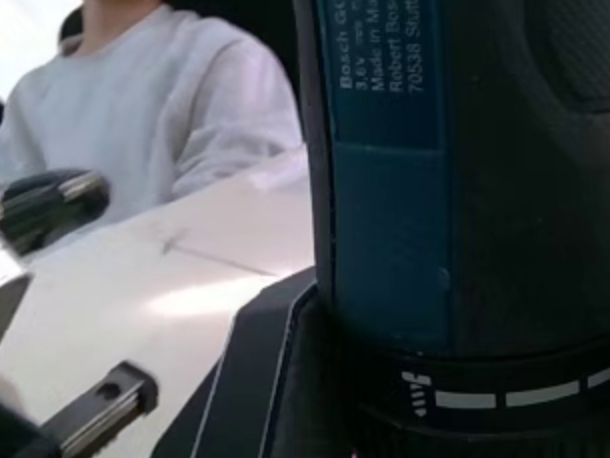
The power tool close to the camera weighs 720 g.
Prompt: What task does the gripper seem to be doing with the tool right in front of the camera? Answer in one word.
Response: Grasping

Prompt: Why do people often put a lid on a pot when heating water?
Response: A lid keeps the heat in, so the water boils sooner.

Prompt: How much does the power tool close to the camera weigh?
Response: The power tool weighs 720 g.

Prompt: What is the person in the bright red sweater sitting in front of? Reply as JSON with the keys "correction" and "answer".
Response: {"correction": "The sweater is pale grey or white, not bright red.", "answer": "a pale table"}

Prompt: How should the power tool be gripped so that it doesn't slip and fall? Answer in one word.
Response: Firmly

Prompt: Camera-to-grey sweater near 153,93 range?
Response: Around 99.1 cm

